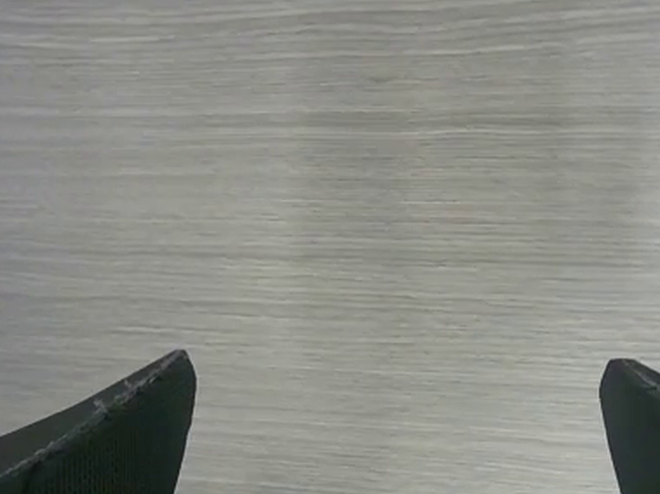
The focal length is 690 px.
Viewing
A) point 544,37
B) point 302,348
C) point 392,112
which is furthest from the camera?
point 302,348

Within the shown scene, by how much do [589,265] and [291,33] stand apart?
0.584 ft

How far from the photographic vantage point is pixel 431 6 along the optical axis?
31.4 centimetres

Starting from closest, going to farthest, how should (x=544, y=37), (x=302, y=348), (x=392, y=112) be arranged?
(x=544, y=37) < (x=392, y=112) < (x=302, y=348)

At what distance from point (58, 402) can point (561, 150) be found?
0.30 meters

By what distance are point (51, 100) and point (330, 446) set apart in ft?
0.76

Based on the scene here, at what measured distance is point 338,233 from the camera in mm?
340

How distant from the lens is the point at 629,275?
300mm

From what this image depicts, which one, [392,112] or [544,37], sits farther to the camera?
[392,112]

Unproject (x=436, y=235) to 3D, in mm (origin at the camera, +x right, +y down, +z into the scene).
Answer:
(51, -5, 325)

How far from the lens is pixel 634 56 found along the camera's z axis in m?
0.29

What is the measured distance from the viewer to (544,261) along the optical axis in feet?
1.02

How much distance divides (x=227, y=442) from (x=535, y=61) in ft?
0.82

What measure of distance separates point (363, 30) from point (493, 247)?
0.12 metres

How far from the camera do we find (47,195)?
387 mm

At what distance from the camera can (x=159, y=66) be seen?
358mm

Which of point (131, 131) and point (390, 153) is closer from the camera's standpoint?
point (390, 153)

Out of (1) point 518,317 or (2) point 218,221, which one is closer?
(1) point 518,317

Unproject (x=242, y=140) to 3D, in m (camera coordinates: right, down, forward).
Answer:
(-0.042, -0.052, 0.349)

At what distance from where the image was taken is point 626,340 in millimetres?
303

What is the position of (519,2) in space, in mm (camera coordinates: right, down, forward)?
(85, -109, 302)

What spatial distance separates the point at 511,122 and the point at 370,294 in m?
0.11

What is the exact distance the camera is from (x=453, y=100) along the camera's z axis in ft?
1.04
